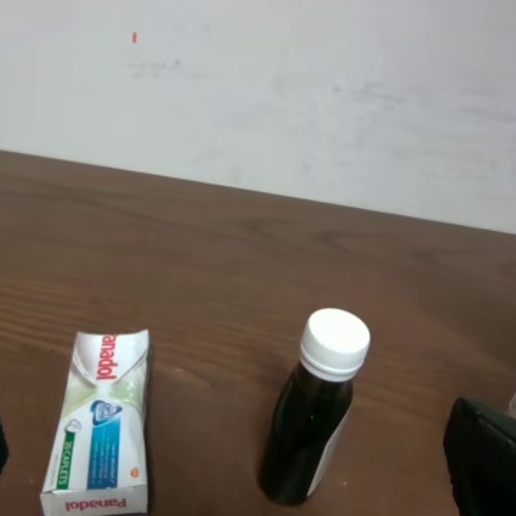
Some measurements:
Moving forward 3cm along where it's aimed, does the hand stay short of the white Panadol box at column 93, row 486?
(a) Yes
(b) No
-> a
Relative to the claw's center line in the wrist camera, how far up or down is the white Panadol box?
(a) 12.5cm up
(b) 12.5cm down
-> b
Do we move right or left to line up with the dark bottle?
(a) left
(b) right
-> b
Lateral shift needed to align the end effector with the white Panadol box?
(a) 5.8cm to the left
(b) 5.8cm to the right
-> a
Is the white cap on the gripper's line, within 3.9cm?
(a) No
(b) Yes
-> a
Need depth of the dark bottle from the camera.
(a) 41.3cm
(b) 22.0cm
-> b
